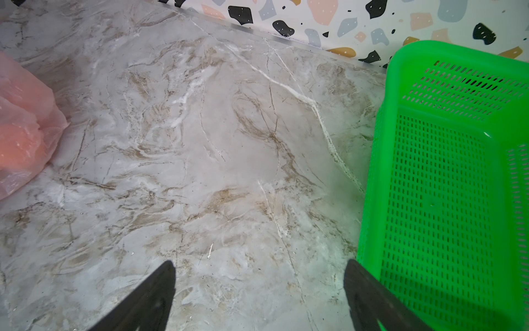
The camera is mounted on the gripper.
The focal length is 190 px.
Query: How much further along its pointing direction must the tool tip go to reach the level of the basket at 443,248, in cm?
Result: 12.5 centimetres.
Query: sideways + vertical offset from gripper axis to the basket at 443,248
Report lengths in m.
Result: Right 0.260 metres; down 0.130 metres.
